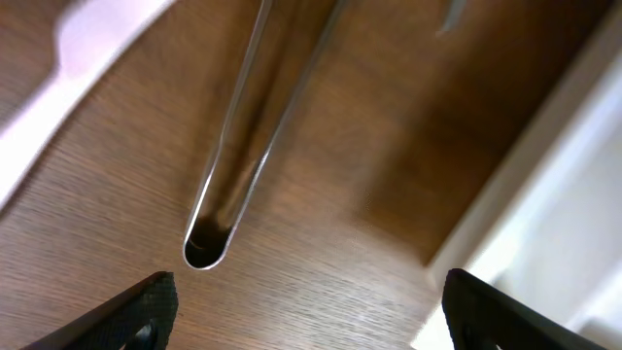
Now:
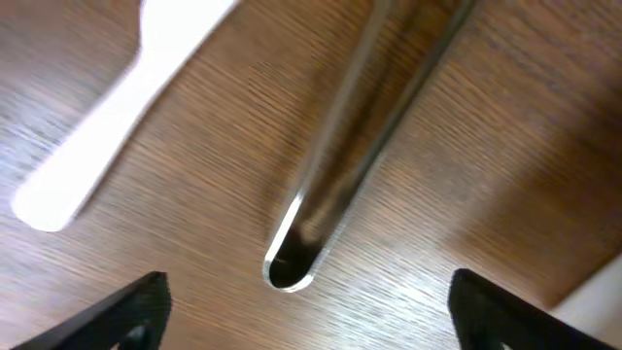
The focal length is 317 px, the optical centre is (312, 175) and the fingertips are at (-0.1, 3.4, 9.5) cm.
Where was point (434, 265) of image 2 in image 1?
[334, 240]
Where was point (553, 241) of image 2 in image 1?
[422, 210]
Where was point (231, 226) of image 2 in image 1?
[152, 219]
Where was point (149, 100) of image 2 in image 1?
[67, 110]
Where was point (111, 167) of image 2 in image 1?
[30, 173]
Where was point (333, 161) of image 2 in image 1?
[236, 156]
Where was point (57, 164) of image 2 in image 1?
out of view
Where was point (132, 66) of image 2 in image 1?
[51, 81]
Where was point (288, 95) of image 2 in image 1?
[193, 103]
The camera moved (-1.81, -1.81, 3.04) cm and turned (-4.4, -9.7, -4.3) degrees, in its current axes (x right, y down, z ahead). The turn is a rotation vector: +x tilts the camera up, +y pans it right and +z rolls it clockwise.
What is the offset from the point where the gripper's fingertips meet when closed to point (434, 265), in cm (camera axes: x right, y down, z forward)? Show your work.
Match in image 1: (334, 240)
Lens distortion: small
With the camera's turn undone = (334, 240) rotated by (4.4, 9.7, 4.3) degrees = (384, 220)
Disparity in x = 384 − 434 = -50 px
Pixels from centre = 384 − 312 = 72 px
Depth = (focal length × move right − pixels from centre × move ahead) ÷ disparity = (317 × (-1.81) − 72 × 3.04) ÷ (-50) = (-573.77 − 218.88) ÷ (-50) = -792.65 ÷ (-50) = 15.9 cm
Right of the camera = (x − centre x) × depth ÷ focal length = (434 − 312) × 15.9 ÷ 317 = 6.1 cm
Down from the camera = (y − centre y) × depth ÷ focal length = (265 − 175) × 15.9 ÷ 317 = 4.5 cm
From the fingertips = (right, down, depth) − fingertips = (6.1, 4.5, 15.9) − (-0.1, 3.4, 9.5) = (6.2, 1.1, 6.4) cm
Between the fingers? no
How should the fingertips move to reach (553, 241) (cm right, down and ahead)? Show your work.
Match in image 1: (422, 210)
Lens distortion: small
With the camera's turn undone = (422, 210) rotated by (4.4, 9.7, 4.3) degrees = (483, 198)
Disparity in x = 483 − 553 = -70 px
Pixels from centre = 483 − 312 = 171 px
Depth = (focal length × move right − pixels from centre × move ahead) ÷ disparity = (317 × (-1.81) − 171 × 3.04) ÷ (-70) = (-573.77 − 519.84) ÷ (-70) = -1093.61 ÷ (-70) = 15.6 cm
Right of the camera = (x − centre x) × depth ÷ focal length = (553 − 312) × 15.6 ÷ 317 = 11.9 cm
Down from the camera = (y − centre y) × depth ÷ focal length = (241 − 175) × 15.6 ÷ 317 = 3.2 cm
From the fingertips = (right, down, depth) − fingertips = (11.9, 3.2, 15.6) − (-0.1, 3.4, 9.5) = (12.0, -0.2, 6.1) cm
Between the fingers? no
